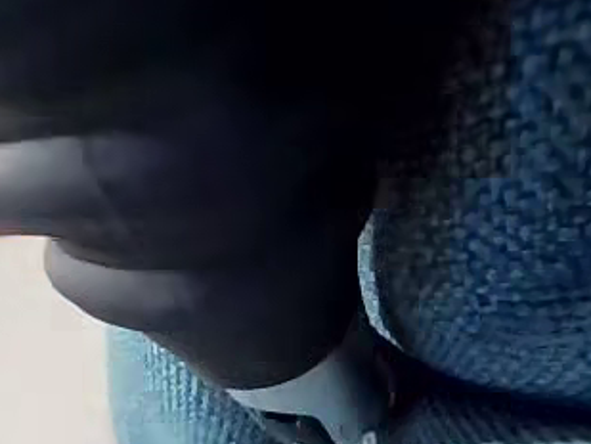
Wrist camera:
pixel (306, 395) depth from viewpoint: 8 cm
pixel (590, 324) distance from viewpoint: 6 cm
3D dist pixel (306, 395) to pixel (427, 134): 4 cm
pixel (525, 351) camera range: 7 cm
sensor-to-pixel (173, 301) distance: 7 cm
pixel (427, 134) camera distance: 6 cm
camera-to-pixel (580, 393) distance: 6 cm
